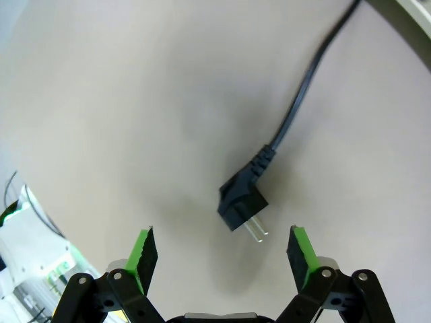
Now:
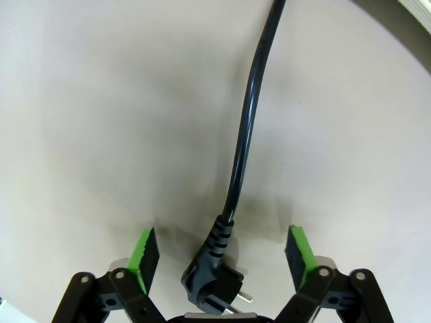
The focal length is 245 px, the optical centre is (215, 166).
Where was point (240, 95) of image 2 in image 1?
[304, 67]
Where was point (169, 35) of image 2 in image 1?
[268, 16]
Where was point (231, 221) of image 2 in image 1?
[274, 150]
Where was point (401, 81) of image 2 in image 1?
[422, 97]
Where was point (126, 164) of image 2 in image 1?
[211, 89]
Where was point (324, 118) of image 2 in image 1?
[358, 102]
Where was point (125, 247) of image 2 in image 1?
[182, 154]
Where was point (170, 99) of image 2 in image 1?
[257, 55]
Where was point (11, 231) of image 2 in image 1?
[81, 122]
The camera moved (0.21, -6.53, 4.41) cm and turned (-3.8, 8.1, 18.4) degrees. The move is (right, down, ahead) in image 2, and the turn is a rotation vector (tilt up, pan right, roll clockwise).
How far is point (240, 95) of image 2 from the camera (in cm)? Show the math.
Match in image 1: (304, 67)
Lens distortion: too large to triangulate
Depth ≈ 13.1 cm
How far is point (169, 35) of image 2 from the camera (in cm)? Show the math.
Match in image 1: (268, 16)
Lens distortion: too large to triangulate
Depth ≈ 12.1 cm
